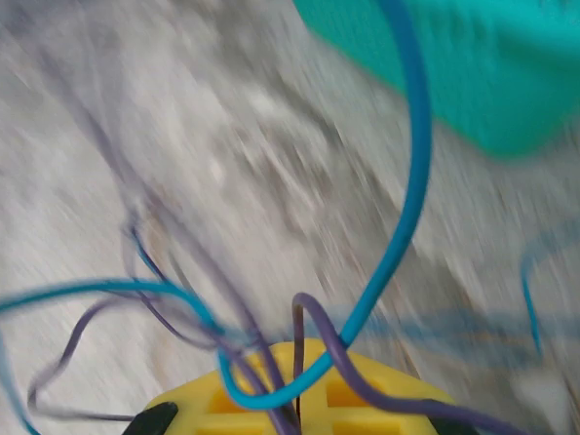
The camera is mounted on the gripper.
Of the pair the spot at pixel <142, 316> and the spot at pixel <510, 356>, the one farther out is the spot at pixel <142, 316>.
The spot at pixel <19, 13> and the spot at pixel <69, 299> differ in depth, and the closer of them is the spot at pixel <69, 299>.
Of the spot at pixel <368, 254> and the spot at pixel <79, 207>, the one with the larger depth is the spot at pixel <79, 207>.
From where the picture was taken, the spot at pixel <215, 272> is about 21 cm away.
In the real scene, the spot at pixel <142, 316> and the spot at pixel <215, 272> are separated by 4 cm, point to point.
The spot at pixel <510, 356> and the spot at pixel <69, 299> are 22 cm apart.
